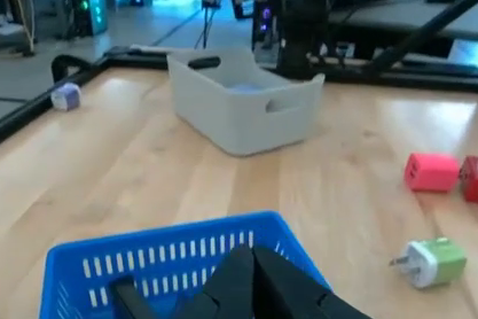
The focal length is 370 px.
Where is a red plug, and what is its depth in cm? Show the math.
Position in the image: (432, 169)
Edge pixels: (430, 190), (432, 154)
Apparent span = √((432 − 430)² + (190 − 154)²) = 36 px
True span ≈ 3.8 cm
Depth = focal length × true span ÷ apparent span = 370 × 3.8 ÷ 36 = 39.1 cm
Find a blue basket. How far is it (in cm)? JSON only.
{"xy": [172, 255], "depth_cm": 25.8}
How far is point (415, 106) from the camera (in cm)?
60.6
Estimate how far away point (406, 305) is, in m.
0.270
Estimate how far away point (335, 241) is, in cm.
32.7
